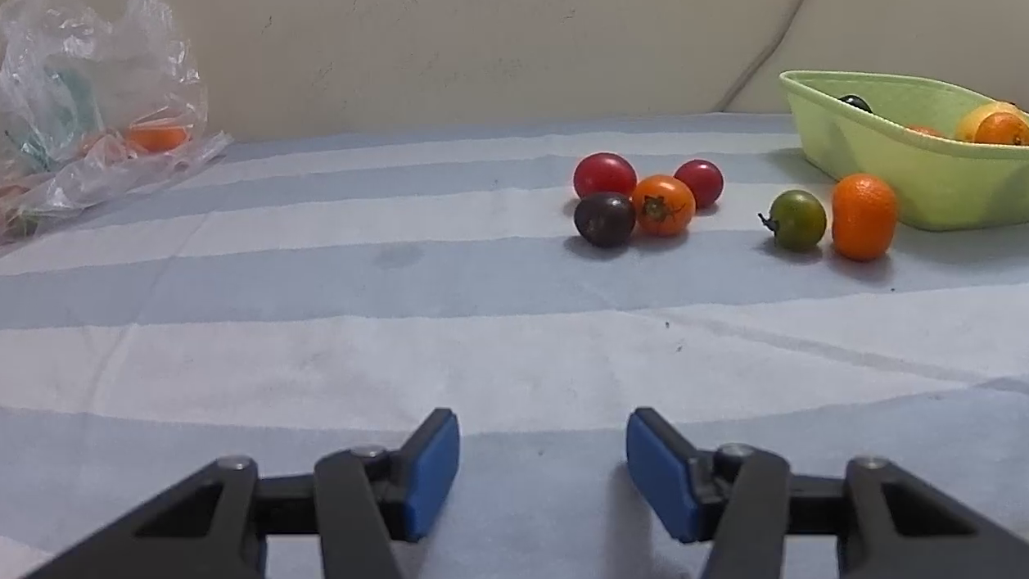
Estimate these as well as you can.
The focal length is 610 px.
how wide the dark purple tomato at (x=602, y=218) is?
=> I'd say 2.6 centimetres.
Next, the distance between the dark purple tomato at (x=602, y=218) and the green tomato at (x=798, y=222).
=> roughly 8.6 centimetres
